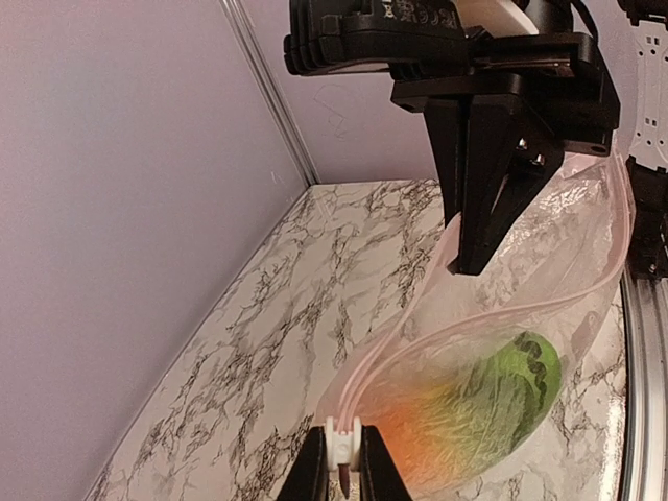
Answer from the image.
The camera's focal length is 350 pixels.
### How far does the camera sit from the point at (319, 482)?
Around 0.066 m

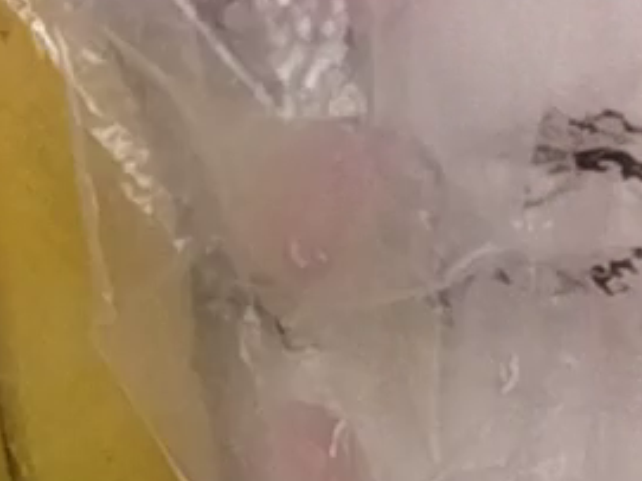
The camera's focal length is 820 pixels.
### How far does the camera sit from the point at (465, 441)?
Around 0.100 m

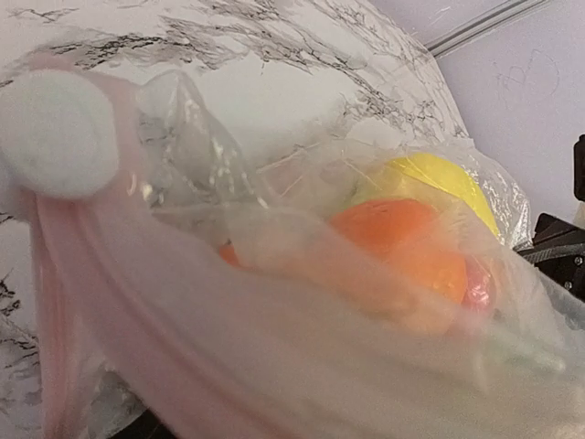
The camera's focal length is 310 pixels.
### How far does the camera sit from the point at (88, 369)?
Around 0.082 m

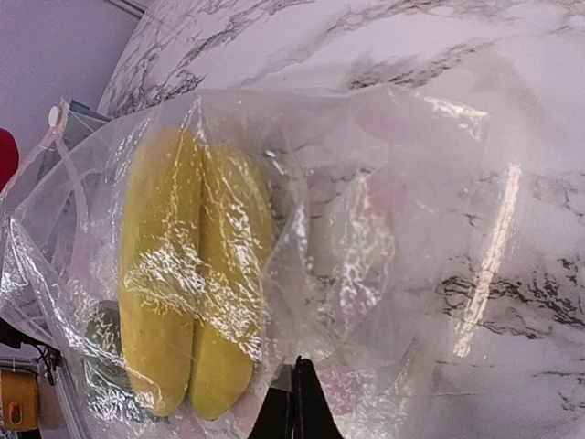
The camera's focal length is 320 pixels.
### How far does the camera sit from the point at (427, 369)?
Around 0.097 m

